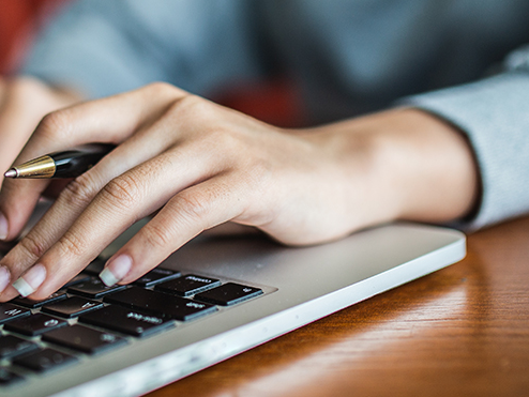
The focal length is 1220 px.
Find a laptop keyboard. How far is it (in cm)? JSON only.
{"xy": [54, 318], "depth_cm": 41.8}
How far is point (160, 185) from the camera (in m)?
0.46
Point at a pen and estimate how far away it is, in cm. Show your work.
Pixel: (61, 163)
Edge pixels: (4, 177), (114, 148)
Size in the image = √((114 − 4)² + (177 − 148)²) = 114 px
Real size ≈ 4.5 cm
Depth = focal length × real size ÷ size in the image = 1220 × 4.5 ÷ 114 = 48.2 cm
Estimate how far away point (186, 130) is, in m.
0.48
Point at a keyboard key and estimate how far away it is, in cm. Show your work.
Pixel: (160, 303)
Edge pixels: (107, 294), (215, 309)
Size in the image = √((215 − 107)² + (309 − 294)²) = 109 px
Real size ≈ 3.8 cm
Depth = focal length × real size ÷ size in the image = 1220 × 3.8 ÷ 109 = 42.5 cm
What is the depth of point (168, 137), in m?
0.48
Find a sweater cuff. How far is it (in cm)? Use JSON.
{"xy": [517, 140], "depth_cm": 54.8}
